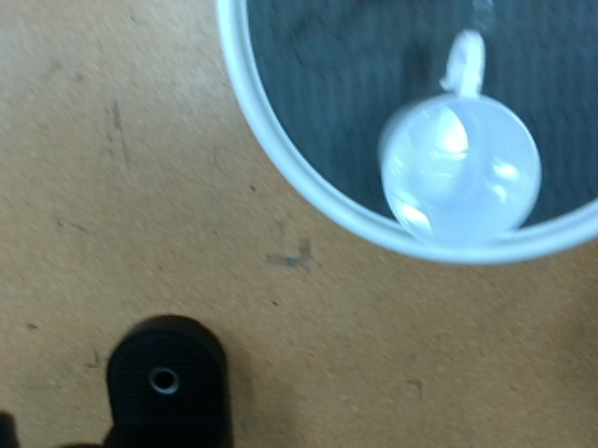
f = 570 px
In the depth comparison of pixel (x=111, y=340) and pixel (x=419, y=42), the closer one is pixel (x=419, y=42).
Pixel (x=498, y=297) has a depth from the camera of 0.57m.
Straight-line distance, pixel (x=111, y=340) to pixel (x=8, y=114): 0.24m.
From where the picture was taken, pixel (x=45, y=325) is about 0.60m away.
